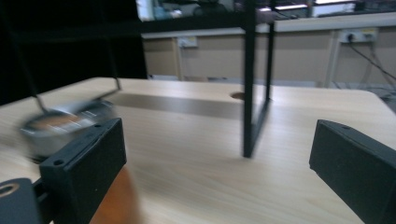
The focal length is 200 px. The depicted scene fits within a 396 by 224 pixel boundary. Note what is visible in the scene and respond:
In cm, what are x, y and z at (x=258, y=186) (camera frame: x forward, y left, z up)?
(21.5, -6.4, -7.8)

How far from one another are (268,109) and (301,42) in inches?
44.98

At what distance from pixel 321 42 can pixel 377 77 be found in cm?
40.2

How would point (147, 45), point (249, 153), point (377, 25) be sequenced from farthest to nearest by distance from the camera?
point (147, 45), point (377, 25), point (249, 153)

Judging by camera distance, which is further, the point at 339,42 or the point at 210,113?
the point at 339,42

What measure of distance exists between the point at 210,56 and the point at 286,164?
4.734ft

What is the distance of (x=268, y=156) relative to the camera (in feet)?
0.868

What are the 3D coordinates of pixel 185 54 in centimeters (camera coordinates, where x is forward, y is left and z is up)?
(168.8, 10.3, 48.0)

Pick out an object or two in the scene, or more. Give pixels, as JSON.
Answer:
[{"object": "jar", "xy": [65, 127]}]

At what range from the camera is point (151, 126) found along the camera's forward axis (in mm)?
381

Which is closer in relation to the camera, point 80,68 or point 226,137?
point 226,137

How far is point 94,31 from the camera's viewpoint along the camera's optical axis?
271 mm

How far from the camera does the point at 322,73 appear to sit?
1331 mm

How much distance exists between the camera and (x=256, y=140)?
0.984 ft

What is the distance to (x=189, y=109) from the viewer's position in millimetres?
442

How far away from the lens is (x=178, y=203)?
0.662 feet

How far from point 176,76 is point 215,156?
64.34 inches

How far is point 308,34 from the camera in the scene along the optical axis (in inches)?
50.41
